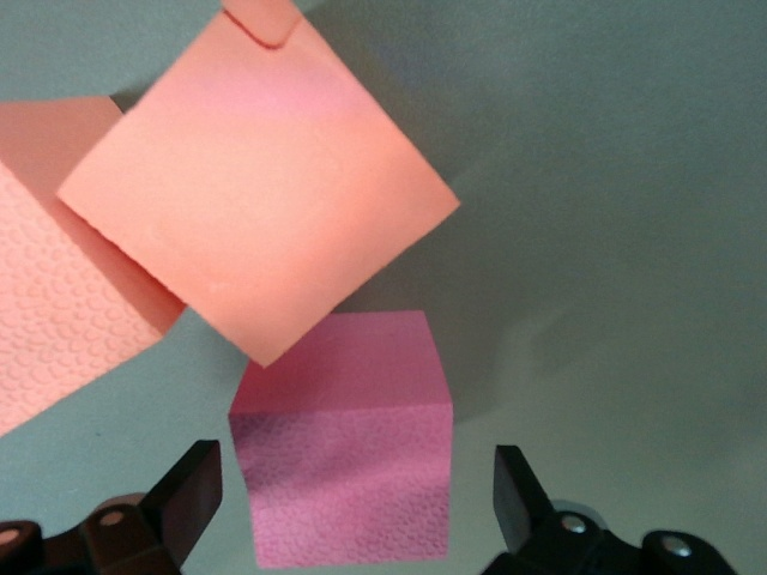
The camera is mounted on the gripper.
**Question:** Suppose another picture is butted against this photo's right edge. Is the orange block at (x=257, y=182) nearer that shared border than the opposite edge?
**Answer:** no

**Question:** Which thirds line could the orange block at (x=257, y=182) reach without crossing the centre of the frame: right or left?
**Answer:** left

